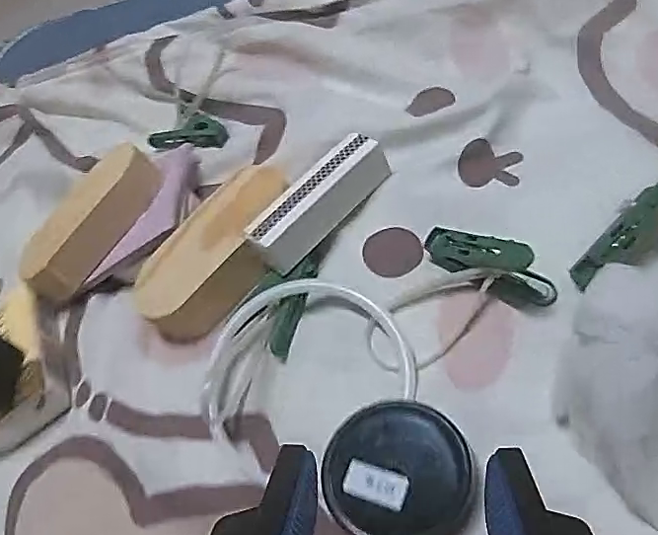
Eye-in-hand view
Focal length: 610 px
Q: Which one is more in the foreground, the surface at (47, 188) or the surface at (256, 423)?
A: The surface at (256, 423).
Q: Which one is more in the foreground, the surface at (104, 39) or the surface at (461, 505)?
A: The surface at (461, 505).
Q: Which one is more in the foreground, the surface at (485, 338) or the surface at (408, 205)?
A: The surface at (485, 338).
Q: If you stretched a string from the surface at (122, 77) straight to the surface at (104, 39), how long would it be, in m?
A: 0.068 m.
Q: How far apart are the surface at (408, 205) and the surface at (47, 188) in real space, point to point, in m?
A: 0.246 m.
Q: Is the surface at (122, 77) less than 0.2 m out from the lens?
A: Nope.
